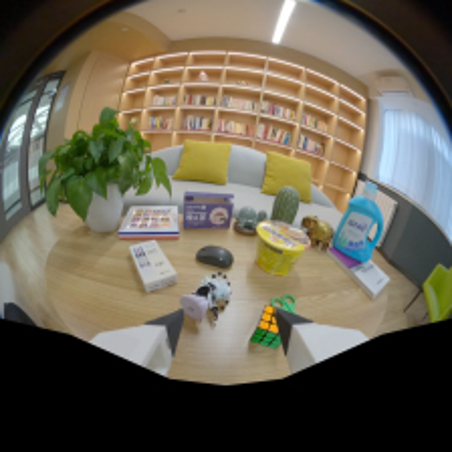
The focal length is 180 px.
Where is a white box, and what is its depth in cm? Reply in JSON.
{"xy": [152, 265], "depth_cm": 36.3}
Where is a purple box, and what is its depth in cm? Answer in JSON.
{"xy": [208, 210], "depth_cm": 56.8}
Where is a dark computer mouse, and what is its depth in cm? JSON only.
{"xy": [214, 257], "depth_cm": 42.8}
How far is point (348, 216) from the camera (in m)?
0.499
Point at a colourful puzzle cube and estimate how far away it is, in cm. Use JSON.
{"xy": [267, 325], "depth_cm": 24.1}
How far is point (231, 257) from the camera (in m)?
0.441
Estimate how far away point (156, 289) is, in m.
0.337
